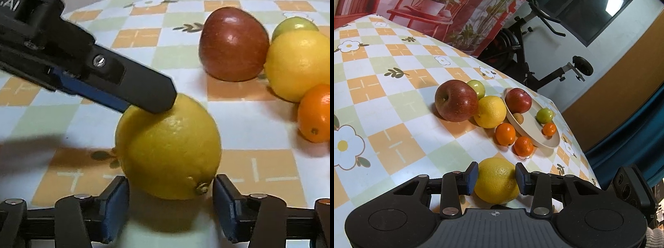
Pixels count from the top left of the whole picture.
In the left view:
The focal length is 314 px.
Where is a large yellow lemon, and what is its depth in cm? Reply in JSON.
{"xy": [168, 147], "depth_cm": 13.2}
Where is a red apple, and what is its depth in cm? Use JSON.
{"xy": [233, 44], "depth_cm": 23.6}
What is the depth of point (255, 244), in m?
0.070
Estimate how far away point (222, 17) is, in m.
0.245
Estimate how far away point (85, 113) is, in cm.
25.7
